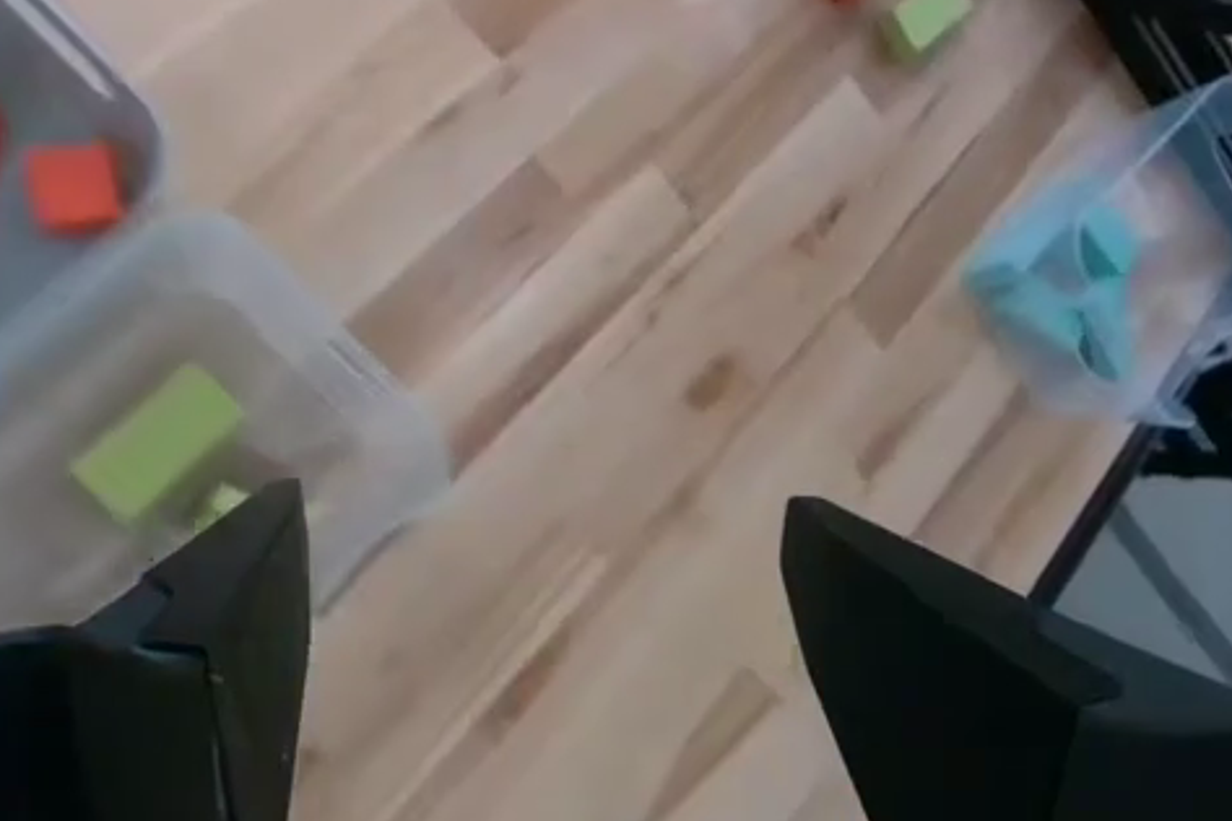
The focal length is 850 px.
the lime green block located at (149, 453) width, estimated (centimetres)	3.4
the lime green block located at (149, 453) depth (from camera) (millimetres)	332
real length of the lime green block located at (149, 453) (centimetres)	6.3
